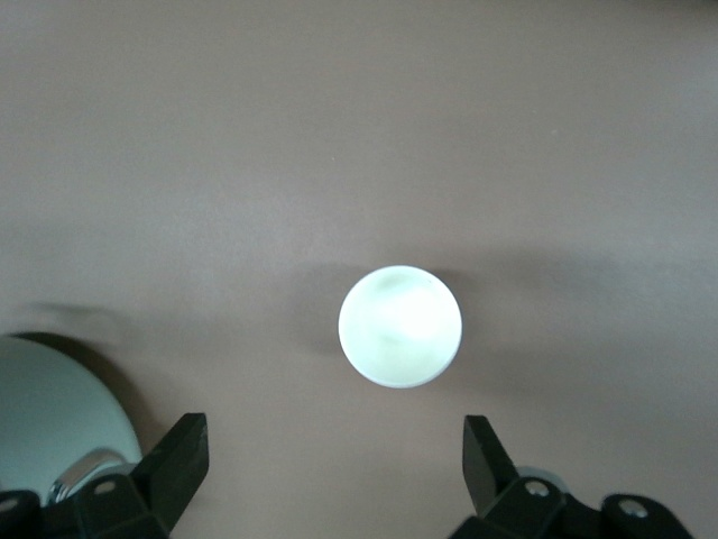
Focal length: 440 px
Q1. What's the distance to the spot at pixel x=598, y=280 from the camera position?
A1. about 34.4 cm

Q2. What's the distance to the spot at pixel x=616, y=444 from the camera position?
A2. about 34.7 cm

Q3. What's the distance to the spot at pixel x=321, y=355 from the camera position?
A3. about 36.3 cm

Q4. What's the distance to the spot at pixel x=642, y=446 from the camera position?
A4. about 34.6 cm

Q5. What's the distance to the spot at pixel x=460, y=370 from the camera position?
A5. about 35.5 cm

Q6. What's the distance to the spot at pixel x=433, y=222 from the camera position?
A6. about 35.2 cm

